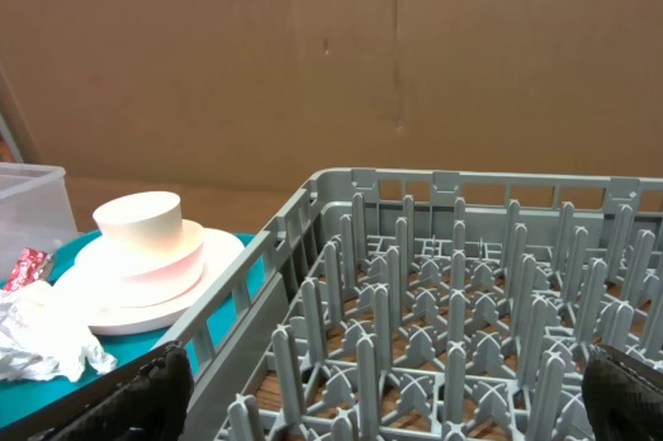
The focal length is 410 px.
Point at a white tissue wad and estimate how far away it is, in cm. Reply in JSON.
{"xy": [41, 344], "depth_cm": 32.5}
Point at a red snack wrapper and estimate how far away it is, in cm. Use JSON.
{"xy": [32, 268], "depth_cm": 42.2}
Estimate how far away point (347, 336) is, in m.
0.338
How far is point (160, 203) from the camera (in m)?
0.419
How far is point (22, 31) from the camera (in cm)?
71.6
